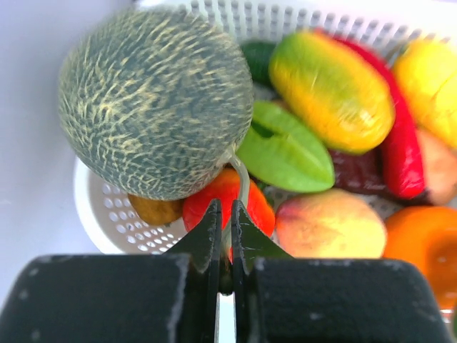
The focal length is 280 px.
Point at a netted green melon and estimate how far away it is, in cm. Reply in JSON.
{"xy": [157, 100], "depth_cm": 13.2}
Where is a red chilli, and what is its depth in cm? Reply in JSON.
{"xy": [401, 143], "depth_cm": 22.1}
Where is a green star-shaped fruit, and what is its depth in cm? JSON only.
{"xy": [285, 153], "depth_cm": 20.7}
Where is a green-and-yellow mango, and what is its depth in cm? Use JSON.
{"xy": [332, 89], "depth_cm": 19.2}
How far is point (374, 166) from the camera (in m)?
0.247
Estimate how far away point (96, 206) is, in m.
0.210
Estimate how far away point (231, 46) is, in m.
0.156
